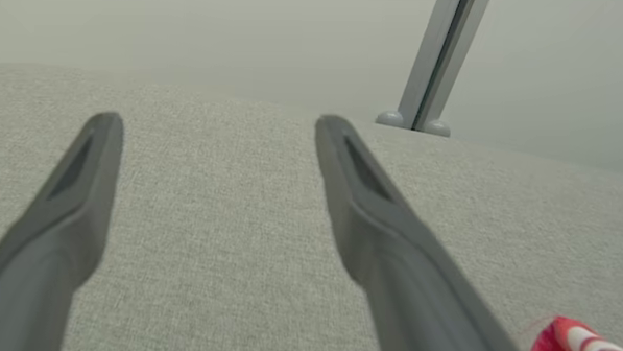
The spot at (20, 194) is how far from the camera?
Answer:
28.8 cm.
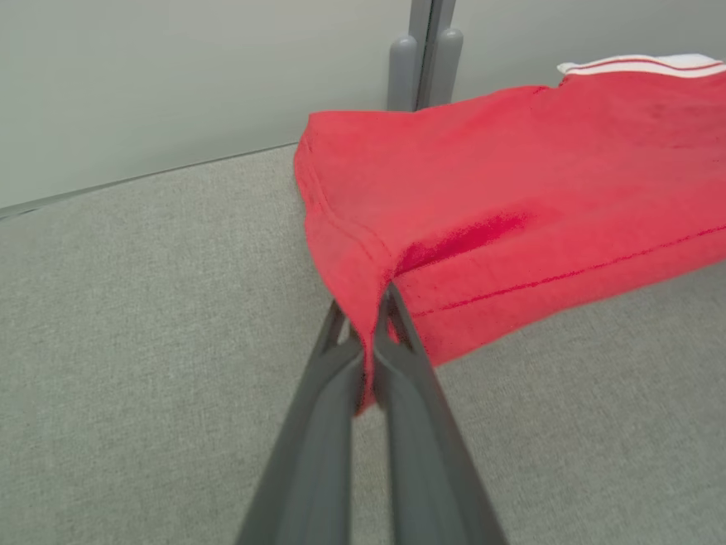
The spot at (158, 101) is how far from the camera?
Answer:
56.5 cm.
